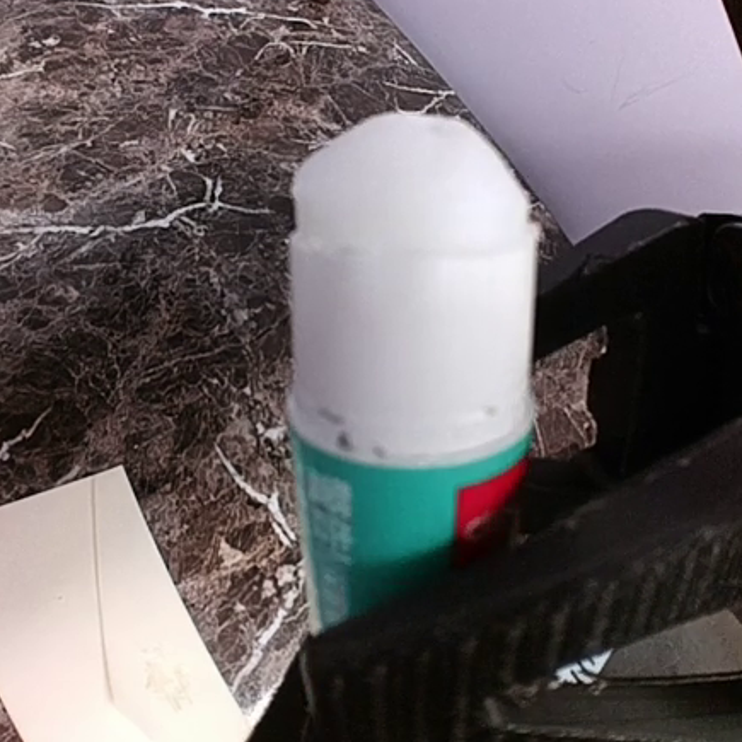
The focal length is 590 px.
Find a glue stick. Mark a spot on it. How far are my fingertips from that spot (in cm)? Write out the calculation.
Where the fingertips would meet: pixel (405, 652), depth ≈ 9.2 cm
Glue stick: pixel (415, 237), depth ≈ 4.0 cm
Forward = object depth - fingertip depth = 4.0 - 9.2 = -5.2 cm
Right of the fingertips ≈ -0.1 cm
Down from the fingertips ≈ -6.1 cm
Total distance = √(forward² + right² + down²) = √((-5.2)² + (-0.1)² + (-6.1)²) = 8.0 cm
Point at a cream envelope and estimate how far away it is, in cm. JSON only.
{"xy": [96, 659], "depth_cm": 22.9}
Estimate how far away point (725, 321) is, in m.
0.095
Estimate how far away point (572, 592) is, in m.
0.040
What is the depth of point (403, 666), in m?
0.043
